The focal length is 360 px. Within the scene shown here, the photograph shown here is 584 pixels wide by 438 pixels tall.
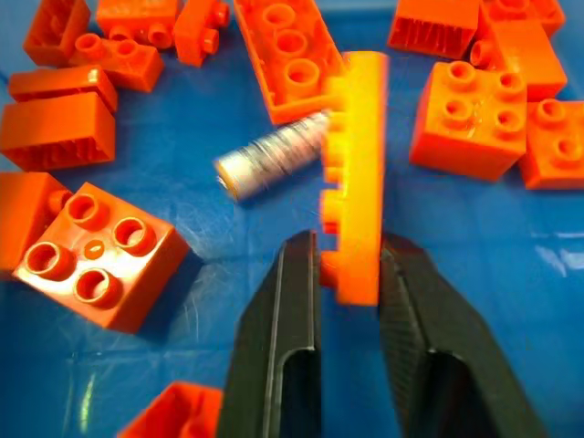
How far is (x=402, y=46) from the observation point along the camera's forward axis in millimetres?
145

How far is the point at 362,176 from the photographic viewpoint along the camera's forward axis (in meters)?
0.088

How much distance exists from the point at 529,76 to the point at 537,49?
0.56 inches

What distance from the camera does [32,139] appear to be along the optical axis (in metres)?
0.118

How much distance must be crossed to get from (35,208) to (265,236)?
69 mm

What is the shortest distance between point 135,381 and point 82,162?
78 mm

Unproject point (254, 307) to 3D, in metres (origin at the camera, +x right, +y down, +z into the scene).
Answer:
(-0.006, 0.017, 0.070)

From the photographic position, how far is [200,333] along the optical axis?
0.353 ft

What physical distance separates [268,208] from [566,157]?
0.097m

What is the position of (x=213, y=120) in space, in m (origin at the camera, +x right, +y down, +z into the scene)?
(-0.028, -0.038, 0.138)

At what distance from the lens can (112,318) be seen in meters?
0.093

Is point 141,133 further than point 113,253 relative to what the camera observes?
Yes

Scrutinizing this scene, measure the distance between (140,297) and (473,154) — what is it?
0.112 meters

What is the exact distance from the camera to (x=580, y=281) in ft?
0.372

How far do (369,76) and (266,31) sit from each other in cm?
6.1

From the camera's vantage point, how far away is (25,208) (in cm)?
10.5

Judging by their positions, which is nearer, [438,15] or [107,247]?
[107,247]

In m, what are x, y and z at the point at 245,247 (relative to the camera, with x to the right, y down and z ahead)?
(-0.014, 0.009, 0.119)

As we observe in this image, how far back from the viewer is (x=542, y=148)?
0.386ft

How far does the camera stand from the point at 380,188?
0.088 meters

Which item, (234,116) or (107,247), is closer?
(107,247)
